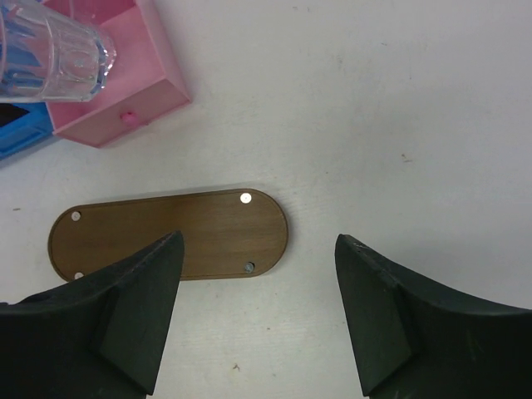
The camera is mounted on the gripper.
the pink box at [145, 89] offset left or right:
left: 12.7 cm
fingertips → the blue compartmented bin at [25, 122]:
40.1 cm
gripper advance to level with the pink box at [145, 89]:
23.8 cm
